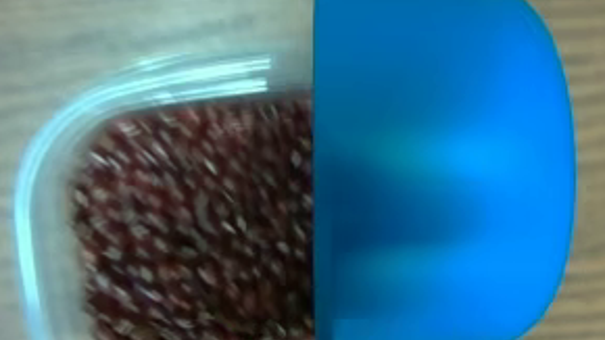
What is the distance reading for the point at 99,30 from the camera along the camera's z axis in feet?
0.894

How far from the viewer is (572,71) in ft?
0.972

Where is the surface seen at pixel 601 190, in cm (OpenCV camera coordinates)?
(13.7, 1.0, 30.1)

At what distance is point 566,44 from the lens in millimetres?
295

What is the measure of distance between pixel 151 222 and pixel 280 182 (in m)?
0.046

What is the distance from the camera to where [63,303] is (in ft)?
0.702

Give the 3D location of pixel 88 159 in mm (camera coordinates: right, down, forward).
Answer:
(-72, -4, 234)

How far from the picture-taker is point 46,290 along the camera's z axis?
20.7 cm

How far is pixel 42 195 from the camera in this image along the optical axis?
20.5 cm

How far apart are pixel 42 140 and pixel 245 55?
0.099m

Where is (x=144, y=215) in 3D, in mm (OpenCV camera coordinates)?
(-54, 16, 237)

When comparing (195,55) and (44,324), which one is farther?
(195,55)

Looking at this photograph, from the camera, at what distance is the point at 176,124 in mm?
240

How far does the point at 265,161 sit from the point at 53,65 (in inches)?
3.84

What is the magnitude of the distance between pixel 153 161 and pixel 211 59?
5.9cm

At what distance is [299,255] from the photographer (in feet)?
0.792

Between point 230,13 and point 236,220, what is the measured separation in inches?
3.54

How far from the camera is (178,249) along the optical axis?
23.8cm

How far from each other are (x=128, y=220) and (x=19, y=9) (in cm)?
10.0
